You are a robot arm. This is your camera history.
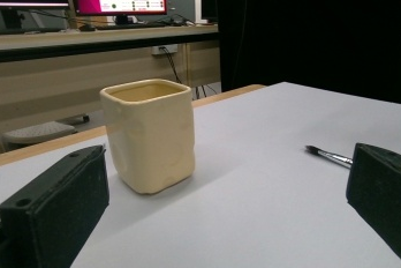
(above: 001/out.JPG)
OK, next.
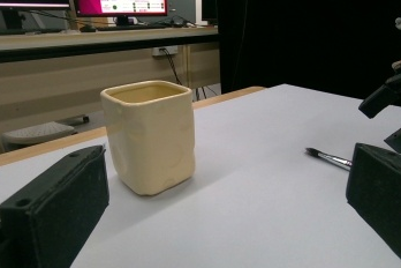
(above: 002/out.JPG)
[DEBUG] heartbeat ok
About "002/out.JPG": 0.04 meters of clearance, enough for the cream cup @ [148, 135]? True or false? False
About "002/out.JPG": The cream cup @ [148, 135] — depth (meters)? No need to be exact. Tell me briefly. It's roughly 0.24 meters from the lens.
